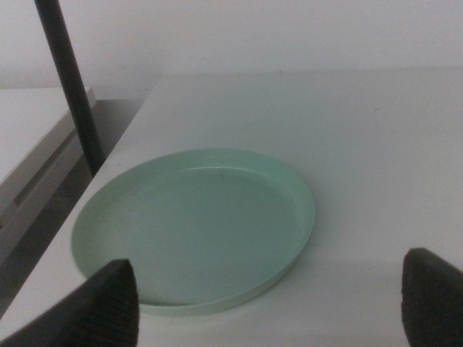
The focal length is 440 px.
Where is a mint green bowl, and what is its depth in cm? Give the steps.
Pixel: (204, 215)
Endpoints: (71, 246), (314, 219)
Size in pixels = sqrt((314 - 71)^2 + (246 - 219)^2) = 244 px
True size ≈ 18.3 cm
Depth = focal length * true size / size in pixels = 440 * 18.3 / 244 = 33.0 cm
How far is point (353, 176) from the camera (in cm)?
40.5
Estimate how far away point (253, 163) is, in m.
0.416
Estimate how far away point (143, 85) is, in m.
0.639
